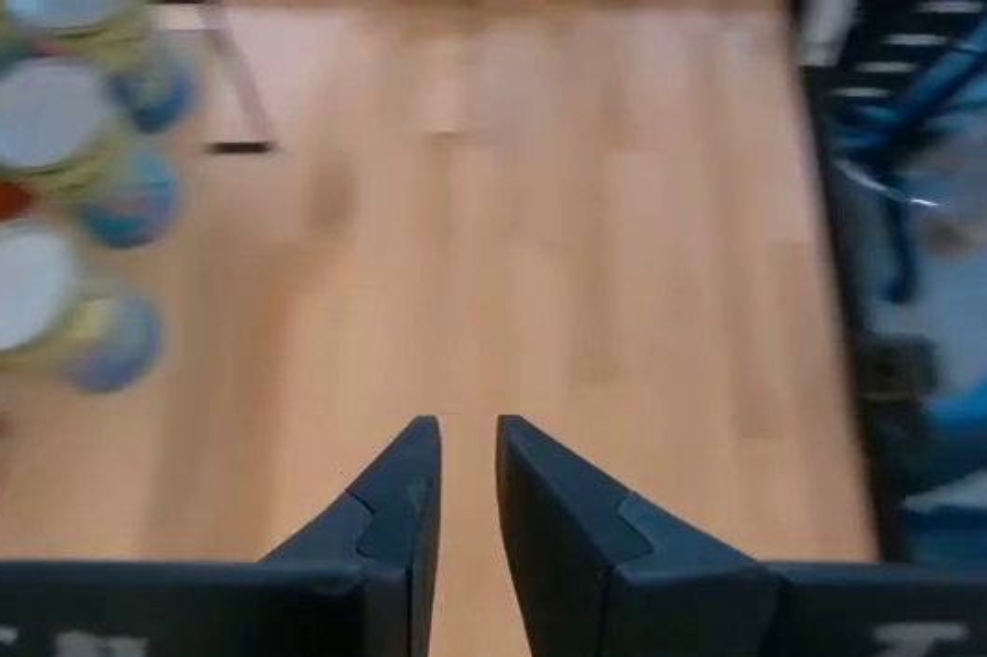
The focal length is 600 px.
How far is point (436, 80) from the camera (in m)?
0.600
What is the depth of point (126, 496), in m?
0.376
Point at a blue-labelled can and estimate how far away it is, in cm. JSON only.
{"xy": [34, 313], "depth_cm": 28.1}
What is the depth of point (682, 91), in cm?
58.8
